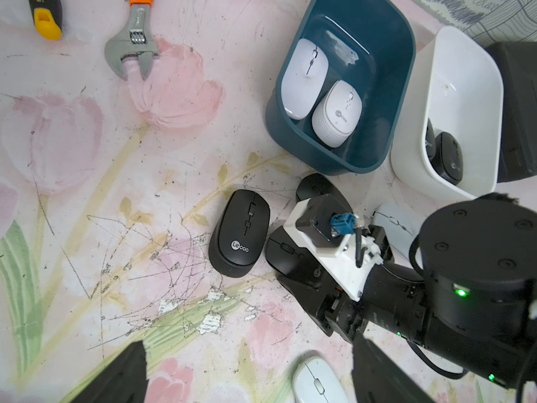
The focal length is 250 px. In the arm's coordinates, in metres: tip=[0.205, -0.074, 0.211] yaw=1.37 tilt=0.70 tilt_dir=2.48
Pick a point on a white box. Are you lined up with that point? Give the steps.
White box: at (410, 135)
Where the gripper would land if it went straight down: (189, 289)
Error right in the picture ≈ 0.304 m
Error up in the picture ≈ 0.197 m
Picture right, in the arm's axes = (cos(yaw), sin(yaw)) = (cos(1.37), sin(1.37)) = (0.199, 0.980)
Picture up, in the arm's axes = (-sin(yaw), cos(yaw)) = (-0.980, 0.199)
Move = error right × picture right + error up × picture up = 0.304 × (0.199, 0.980) + 0.197 × (-0.980, 0.199) = (-0.133, 0.337) m
New position = tip + move = (0.205, -0.074) + (-0.133, 0.337) = (0.072, 0.263) m
Length of the move = √((-0.133)² + 0.337²) = 0.362 m
Lined up (within 0.02 m)? 0.362 ≥ 0.02, so no
